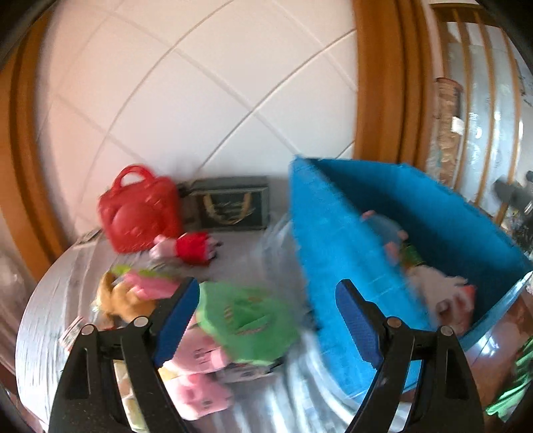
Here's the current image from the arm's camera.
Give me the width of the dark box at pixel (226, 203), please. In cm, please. 26.1 cm
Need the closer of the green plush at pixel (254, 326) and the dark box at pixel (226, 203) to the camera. The green plush sits closer.
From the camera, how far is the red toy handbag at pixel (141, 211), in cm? Roughly 54.7 cm.
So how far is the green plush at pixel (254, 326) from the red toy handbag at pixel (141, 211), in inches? I get 18.6 in.
